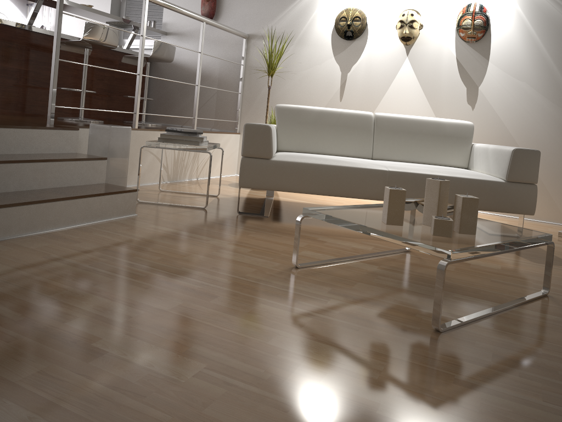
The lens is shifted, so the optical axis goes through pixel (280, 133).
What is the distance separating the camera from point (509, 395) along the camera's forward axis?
45.0 inches

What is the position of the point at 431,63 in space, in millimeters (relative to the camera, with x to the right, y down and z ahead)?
(1328, -621, 4237)

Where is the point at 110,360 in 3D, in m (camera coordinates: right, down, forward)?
(-0.40, 0.53, 1.13)

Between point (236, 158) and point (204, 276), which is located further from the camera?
point (236, 158)

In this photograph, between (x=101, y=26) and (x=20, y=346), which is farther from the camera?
(x=101, y=26)

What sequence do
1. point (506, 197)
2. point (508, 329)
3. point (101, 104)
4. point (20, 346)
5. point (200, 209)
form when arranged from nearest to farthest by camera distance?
point (20, 346), point (508, 329), point (506, 197), point (200, 209), point (101, 104)

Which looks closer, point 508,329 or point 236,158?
point 508,329

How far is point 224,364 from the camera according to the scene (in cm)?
117

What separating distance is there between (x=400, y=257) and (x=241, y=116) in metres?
3.04

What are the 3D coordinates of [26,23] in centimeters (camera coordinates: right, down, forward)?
(-226, -98, 428)

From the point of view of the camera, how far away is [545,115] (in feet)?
12.6

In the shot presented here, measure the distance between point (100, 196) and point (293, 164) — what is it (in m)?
1.09

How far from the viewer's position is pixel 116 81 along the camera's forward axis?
517 cm

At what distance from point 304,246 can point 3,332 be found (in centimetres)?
141

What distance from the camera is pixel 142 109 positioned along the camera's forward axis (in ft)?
16.4

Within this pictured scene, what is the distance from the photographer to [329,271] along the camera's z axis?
6.57ft

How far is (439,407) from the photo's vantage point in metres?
1.07

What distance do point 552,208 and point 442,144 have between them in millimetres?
1169

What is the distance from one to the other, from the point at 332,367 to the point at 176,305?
0.54m

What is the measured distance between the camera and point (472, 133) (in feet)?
11.4

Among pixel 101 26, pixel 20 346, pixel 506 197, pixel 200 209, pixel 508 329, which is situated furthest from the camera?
pixel 101 26

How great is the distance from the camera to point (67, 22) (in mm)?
6302

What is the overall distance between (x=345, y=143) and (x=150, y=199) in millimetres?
1416
